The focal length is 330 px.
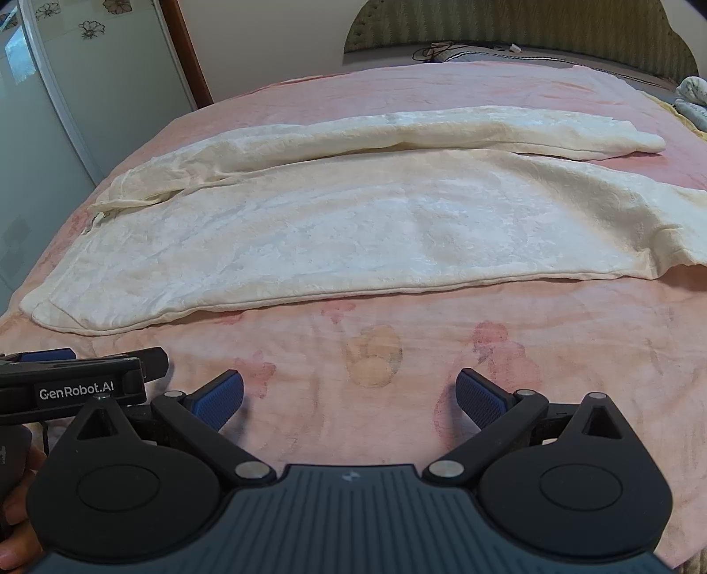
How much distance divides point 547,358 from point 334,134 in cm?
30.2

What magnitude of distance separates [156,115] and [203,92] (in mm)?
385

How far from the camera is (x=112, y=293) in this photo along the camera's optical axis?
26.2cm

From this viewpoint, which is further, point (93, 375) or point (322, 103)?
point (322, 103)

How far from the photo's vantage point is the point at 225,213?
0.32m

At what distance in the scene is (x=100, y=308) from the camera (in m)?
0.25

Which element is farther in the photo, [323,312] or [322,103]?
[322,103]

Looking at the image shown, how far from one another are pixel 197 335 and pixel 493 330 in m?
0.20

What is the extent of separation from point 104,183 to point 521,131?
74.4 cm

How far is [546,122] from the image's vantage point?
1.007 ft

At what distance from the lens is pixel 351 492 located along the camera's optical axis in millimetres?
52

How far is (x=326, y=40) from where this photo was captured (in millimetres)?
1199

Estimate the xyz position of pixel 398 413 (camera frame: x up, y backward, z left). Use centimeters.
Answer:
(-6.1, -16.6, -2.3)

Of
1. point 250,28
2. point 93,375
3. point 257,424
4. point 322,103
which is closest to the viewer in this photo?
point 93,375

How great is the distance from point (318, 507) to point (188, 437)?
0.04m

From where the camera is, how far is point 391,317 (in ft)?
0.68

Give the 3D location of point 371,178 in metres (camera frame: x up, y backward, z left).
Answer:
(0.119, -0.311, -0.018)

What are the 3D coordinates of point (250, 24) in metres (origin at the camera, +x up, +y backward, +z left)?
(1.341, -1.139, 0.506)

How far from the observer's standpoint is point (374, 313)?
20.9 centimetres

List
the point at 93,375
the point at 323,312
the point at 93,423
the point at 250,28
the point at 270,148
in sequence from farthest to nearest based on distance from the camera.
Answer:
the point at 250,28 > the point at 270,148 > the point at 323,312 > the point at 93,375 > the point at 93,423

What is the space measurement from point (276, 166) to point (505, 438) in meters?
0.36

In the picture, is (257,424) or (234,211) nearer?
(257,424)

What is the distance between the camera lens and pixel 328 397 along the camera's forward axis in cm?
17.8
